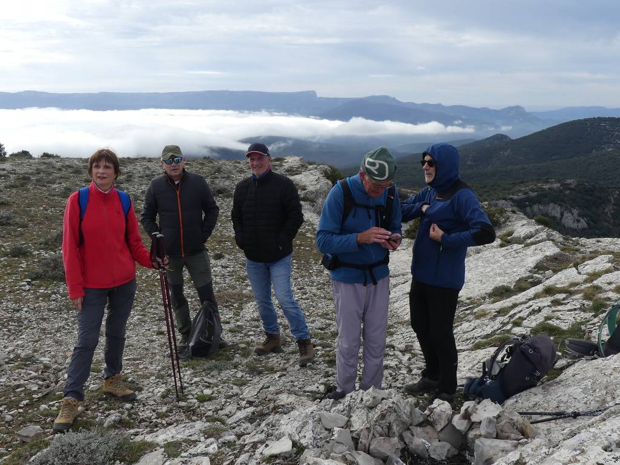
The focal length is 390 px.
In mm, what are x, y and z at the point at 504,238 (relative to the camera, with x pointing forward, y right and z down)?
(14797, 7292, 238)

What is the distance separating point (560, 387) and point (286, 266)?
3888mm

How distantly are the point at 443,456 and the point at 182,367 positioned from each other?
4260mm

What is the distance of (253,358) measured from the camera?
677 centimetres

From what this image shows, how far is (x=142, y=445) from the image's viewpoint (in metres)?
4.20

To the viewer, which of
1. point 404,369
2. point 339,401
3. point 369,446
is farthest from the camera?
point 404,369

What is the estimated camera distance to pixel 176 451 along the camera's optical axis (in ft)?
13.3

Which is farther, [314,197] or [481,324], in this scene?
[314,197]

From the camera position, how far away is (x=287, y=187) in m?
6.23

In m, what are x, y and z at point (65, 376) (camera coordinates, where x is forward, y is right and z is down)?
(6.06, -3.75, 2.21)

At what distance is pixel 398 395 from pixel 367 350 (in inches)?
28.0

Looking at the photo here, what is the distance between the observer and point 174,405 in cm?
520

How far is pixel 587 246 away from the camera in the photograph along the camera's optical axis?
42.4 ft

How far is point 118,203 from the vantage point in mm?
5008

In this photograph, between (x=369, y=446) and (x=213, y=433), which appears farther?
(x=213, y=433)

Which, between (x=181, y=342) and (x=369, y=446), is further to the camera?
(x=181, y=342)

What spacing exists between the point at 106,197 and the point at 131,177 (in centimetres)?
2410

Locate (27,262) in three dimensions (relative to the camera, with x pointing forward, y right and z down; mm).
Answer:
(11422, -8168, 867)

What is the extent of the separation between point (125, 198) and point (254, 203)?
1846 millimetres

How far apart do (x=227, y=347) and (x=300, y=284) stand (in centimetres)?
517

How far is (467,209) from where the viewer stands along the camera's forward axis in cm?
429

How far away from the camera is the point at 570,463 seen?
8.14ft

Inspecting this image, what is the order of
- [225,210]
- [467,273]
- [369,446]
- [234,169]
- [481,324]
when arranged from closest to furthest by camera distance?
1. [369,446]
2. [481,324]
3. [467,273]
4. [225,210]
5. [234,169]
